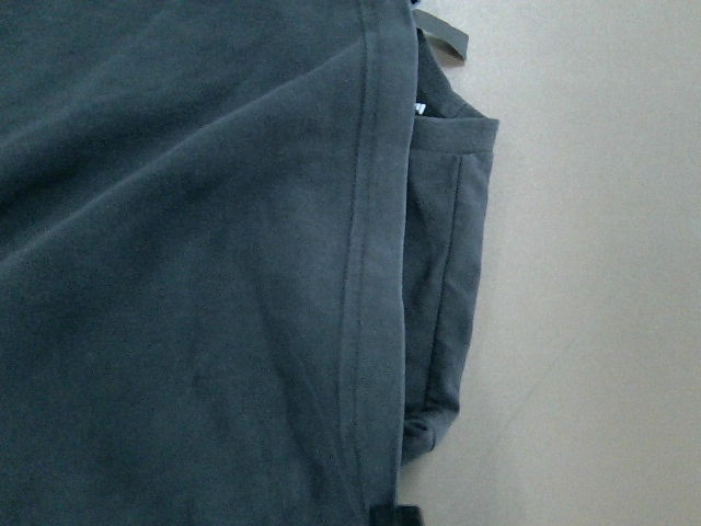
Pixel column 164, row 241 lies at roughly 20.1 centimeters from the camera.
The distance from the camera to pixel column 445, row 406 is 20.8 centimeters.
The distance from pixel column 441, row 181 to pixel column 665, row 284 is 11.5 centimeters.
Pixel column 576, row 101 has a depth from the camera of 25.2 centimeters.
